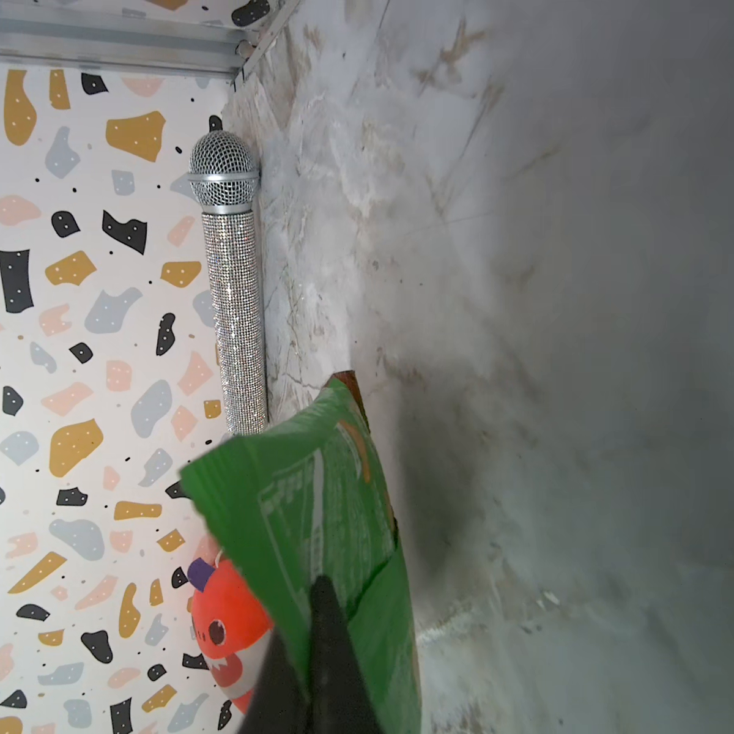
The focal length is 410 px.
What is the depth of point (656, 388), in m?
0.091
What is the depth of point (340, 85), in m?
0.188
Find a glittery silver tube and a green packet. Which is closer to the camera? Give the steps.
Glittery silver tube: pixel (229, 230), depth ≈ 30.1 cm
Green packet: pixel (307, 539), depth ≈ 8.8 cm
Comparison: 8.8 < 30.1
Closer: green packet
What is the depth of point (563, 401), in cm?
11.1
